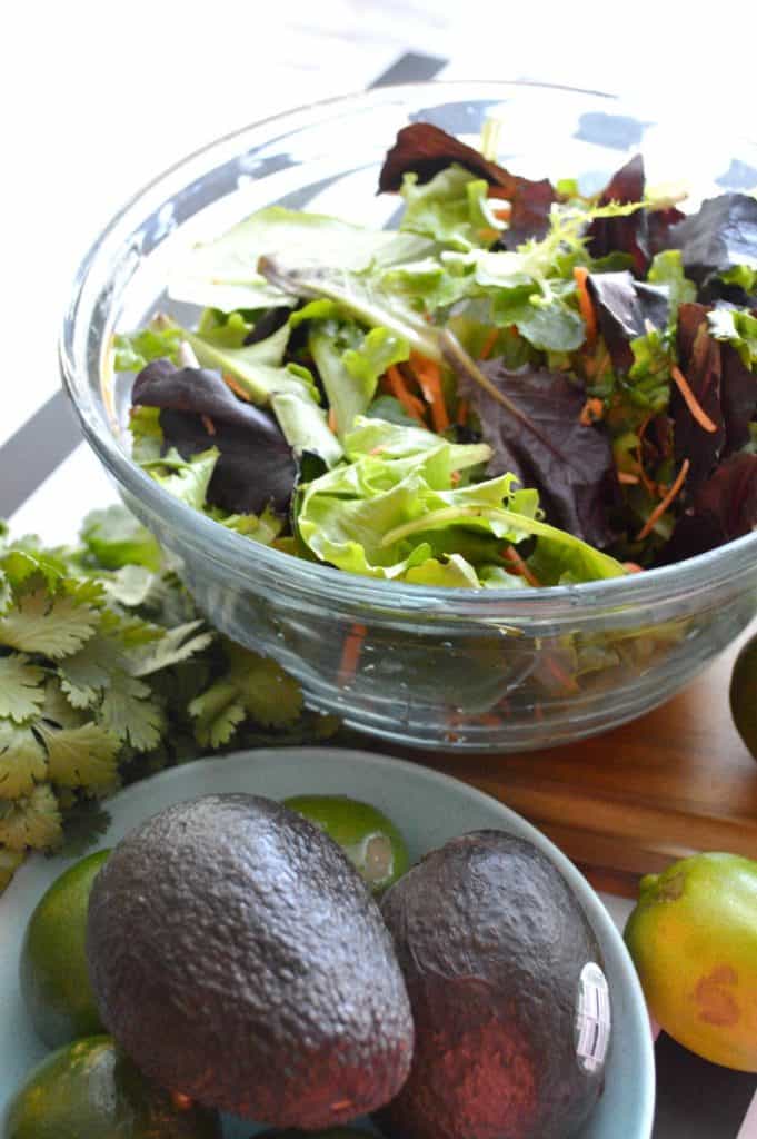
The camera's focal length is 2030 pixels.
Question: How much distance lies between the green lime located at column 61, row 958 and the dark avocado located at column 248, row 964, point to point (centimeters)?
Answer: roughly 8.5 cm

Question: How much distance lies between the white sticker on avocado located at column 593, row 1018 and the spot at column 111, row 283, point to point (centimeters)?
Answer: roughly 32.3 cm

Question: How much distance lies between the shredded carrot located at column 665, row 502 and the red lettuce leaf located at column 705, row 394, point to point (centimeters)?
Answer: roughly 3.7 cm

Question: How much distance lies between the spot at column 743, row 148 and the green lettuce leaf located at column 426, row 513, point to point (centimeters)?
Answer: roughly 22.2 cm

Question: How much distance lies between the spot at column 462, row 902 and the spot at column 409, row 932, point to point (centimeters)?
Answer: roughly 1.7 cm

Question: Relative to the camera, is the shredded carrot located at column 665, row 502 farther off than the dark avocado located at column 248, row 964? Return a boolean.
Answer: true

